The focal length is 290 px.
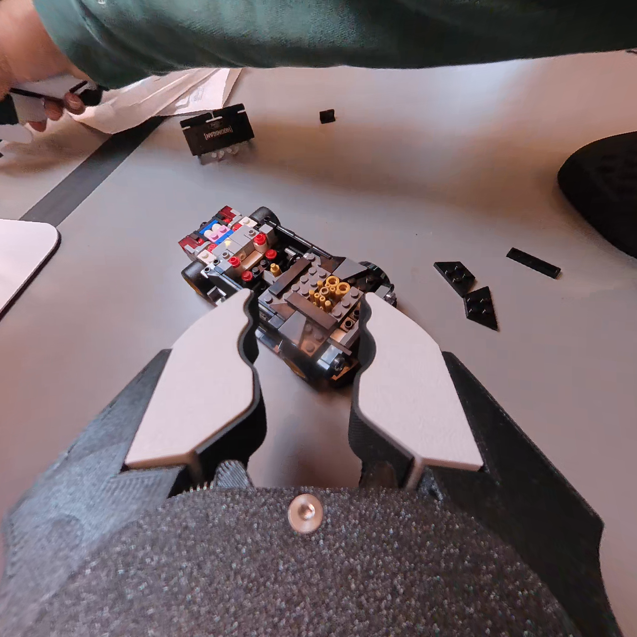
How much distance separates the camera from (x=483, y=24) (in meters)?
0.152

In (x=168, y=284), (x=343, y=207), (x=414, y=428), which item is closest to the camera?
(x=414, y=428)

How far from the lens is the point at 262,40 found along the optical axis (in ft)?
0.608

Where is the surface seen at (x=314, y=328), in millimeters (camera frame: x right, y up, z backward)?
(-3, -5, -161)

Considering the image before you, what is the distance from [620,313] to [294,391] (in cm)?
20.4

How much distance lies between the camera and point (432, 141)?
0.916 ft

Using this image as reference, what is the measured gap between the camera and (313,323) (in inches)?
6.38

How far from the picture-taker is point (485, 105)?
301 millimetres

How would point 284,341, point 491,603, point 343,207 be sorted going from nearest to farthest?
point 491,603
point 284,341
point 343,207

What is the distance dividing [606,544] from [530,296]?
12.9 cm

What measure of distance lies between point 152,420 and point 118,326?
170mm

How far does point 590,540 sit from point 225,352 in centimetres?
17.0

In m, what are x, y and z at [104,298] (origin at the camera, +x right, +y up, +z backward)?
(-0.164, 0.015, -0.213)

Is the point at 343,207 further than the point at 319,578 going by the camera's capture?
Yes

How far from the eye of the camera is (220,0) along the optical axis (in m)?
0.175

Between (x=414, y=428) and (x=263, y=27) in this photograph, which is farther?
(x=263, y=27)

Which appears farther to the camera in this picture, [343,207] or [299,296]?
[343,207]

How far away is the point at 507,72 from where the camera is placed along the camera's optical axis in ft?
1.083

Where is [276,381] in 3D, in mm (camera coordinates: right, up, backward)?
(-26, -38, -174)

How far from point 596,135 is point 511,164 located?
0.087 meters

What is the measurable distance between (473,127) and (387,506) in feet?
1.145

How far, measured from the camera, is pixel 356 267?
0.176m

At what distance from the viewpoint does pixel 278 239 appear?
0.206 m
